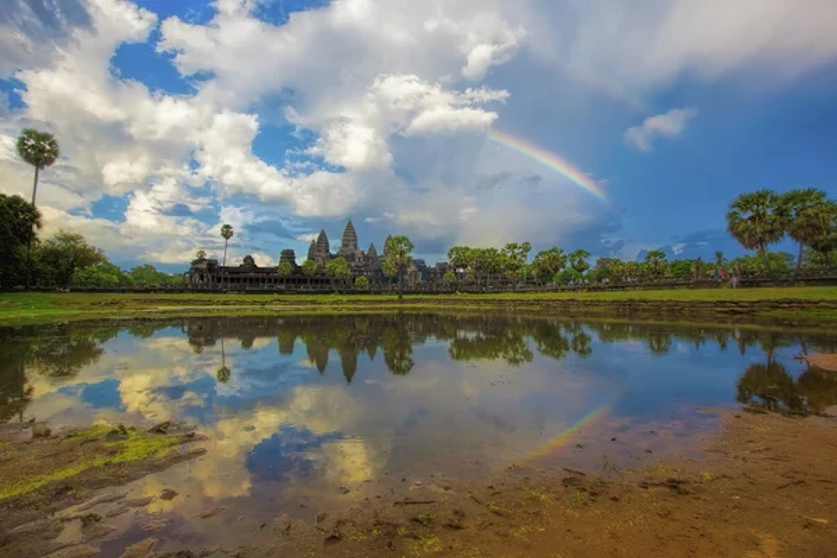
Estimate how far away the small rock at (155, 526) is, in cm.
555.5
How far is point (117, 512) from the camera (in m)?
5.94
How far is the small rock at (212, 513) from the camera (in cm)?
589.5
